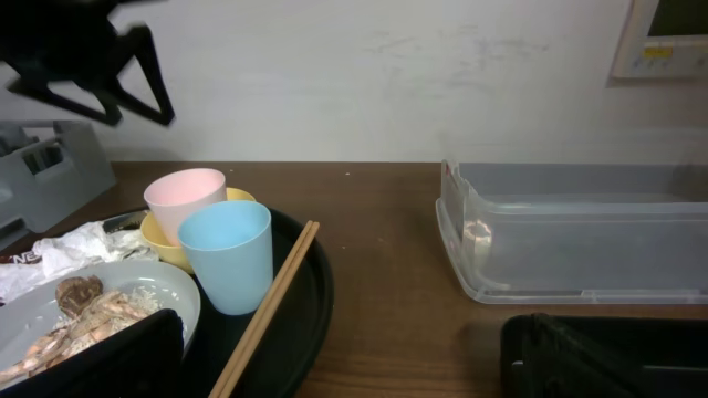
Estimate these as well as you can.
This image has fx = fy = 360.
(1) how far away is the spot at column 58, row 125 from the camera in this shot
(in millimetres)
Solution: approx. 552 millimetres
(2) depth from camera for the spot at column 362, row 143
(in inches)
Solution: approx. 24.2 inches
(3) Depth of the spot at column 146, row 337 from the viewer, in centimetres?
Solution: approx. 7.9 centimetres
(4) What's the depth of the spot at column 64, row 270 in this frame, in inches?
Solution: approx. 13.8 inches
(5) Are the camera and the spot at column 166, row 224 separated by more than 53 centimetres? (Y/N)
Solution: N
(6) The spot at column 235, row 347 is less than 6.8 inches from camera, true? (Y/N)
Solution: N
